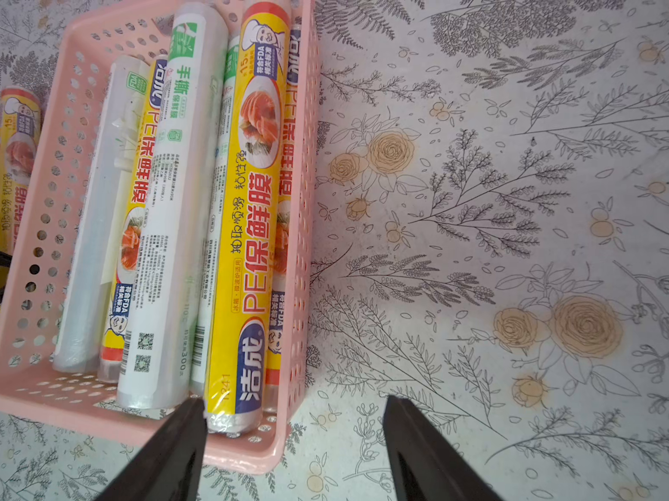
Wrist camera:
<question>What's the approach distance from the fingertips to the pink basket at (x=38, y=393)?
[A] 15 cm [B] 10 cm [C] 4 cm [D] 7 cm</question>
<answer>[B]</answer>
<question>How far is the pink basket displaced sideways from the gripper fingers?
[A] right 21 cm [B] left 21 cm</question>
<answer>[B]</answer>
